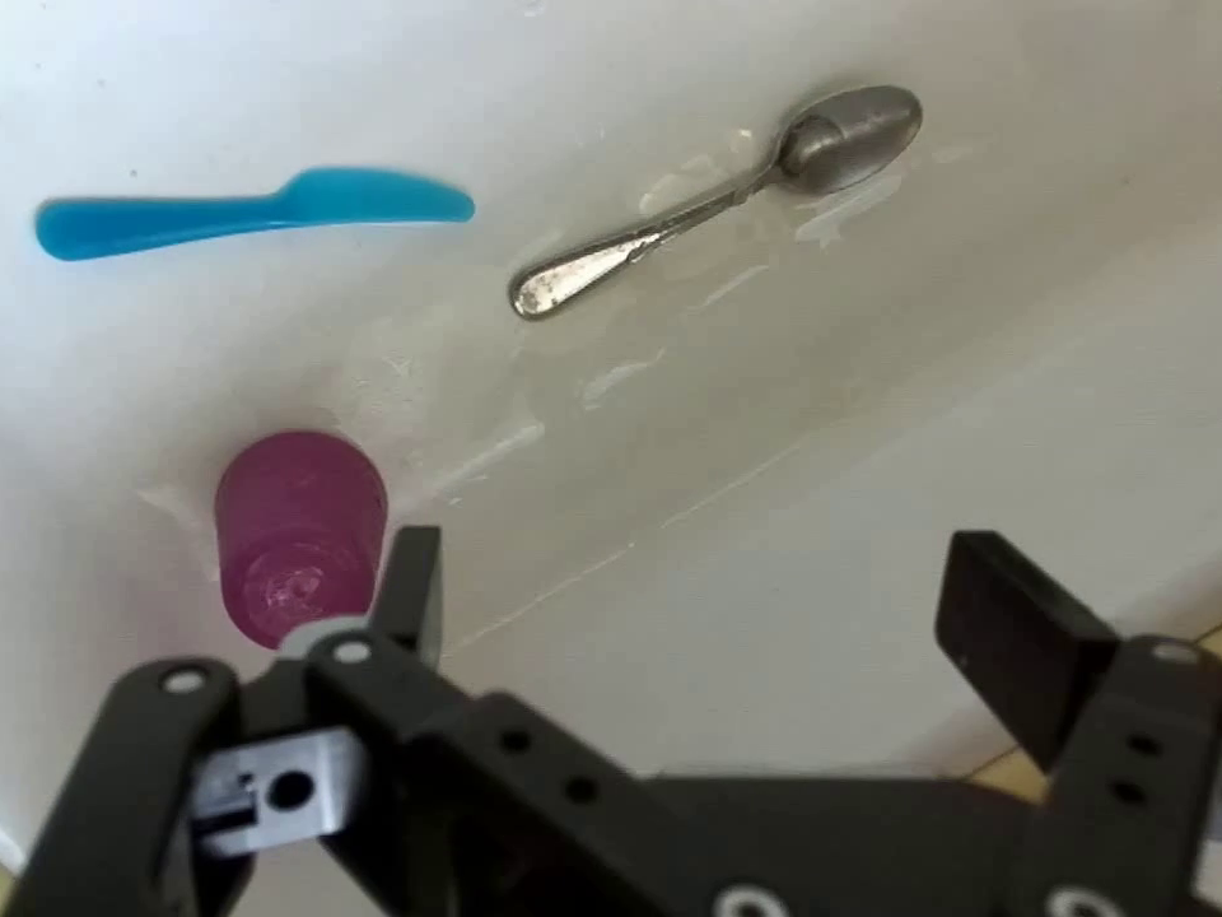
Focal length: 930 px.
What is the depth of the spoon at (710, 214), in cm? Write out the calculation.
Actual span ≈ 19.2 cm
Endpoints: (526, 320), (915, 98)
Span in pixels = √((915 − 526)² + (320 − 98)²) = 448 px
Depth = focal length × actual span / span in pixels = 930 × 19.2 / 448 = 39.9 cm
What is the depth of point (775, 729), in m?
0.387
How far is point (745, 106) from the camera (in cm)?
41.1
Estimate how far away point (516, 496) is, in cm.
45.3
